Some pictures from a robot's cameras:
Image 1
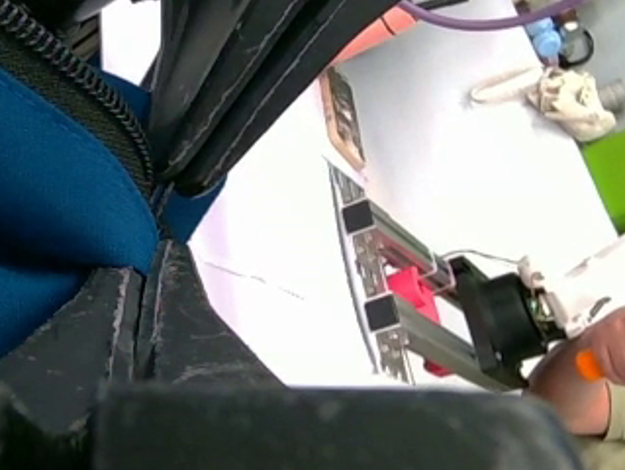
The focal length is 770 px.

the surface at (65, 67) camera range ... 11.7 centimetres
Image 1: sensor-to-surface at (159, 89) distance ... 14.9 centimetres
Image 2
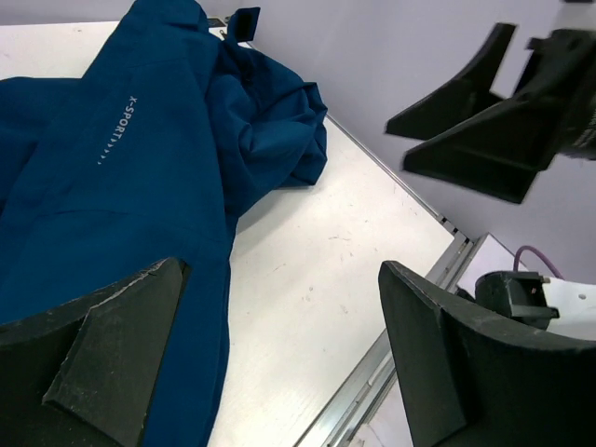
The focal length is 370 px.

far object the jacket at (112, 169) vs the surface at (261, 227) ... the surface at (261, 227)
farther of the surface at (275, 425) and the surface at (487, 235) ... the surface at (487, 235)
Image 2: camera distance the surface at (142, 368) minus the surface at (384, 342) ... -37.1 centimetres
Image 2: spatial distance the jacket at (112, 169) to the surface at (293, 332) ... 27.0 centimetres
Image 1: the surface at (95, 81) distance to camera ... 12.2 centimetres
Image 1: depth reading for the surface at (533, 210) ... 211.5 centimetres
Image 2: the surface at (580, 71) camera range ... 19.5 centimetres
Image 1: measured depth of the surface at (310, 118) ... 85.6 centimetres
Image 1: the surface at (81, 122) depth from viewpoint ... 11.9 centimetres
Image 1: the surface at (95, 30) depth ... 51.1 centimetres
